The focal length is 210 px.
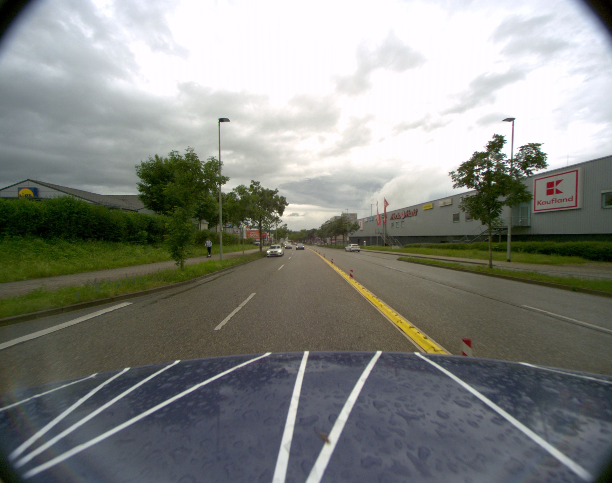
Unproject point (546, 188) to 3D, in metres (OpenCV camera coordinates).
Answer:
(26.57, -6.13, 23.81)

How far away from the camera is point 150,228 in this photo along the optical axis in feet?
67.8

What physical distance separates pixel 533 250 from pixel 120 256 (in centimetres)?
3250

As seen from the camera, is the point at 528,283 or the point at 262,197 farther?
the point at 262,197

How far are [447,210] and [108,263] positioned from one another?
152 ft

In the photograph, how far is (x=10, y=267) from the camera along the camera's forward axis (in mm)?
9790

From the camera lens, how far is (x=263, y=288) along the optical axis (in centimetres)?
800

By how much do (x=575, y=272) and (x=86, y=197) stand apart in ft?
151

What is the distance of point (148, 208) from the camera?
28002 millimetres

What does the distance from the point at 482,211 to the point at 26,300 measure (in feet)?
55.1

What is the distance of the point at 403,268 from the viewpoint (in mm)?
13929

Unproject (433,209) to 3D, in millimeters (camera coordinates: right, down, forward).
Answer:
(25135, -6762, 42615)

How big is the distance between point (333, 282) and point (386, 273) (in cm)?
386

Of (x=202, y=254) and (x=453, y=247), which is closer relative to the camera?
(x=202, y=254)

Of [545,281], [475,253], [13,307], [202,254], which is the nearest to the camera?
[13,307]

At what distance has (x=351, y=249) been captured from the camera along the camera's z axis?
126 feet

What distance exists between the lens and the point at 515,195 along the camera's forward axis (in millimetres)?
10287

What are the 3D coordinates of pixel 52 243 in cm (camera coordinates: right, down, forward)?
(-1569, -6, 1325)

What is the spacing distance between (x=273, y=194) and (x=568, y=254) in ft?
93.5

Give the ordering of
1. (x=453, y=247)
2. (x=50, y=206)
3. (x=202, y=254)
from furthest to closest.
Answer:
(x=453, y=247)
(x=202, y=254)
(x=50, y=206)

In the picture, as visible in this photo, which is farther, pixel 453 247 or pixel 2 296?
pixel 453 247

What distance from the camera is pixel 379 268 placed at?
536 inches

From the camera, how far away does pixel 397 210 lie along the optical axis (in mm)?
56817
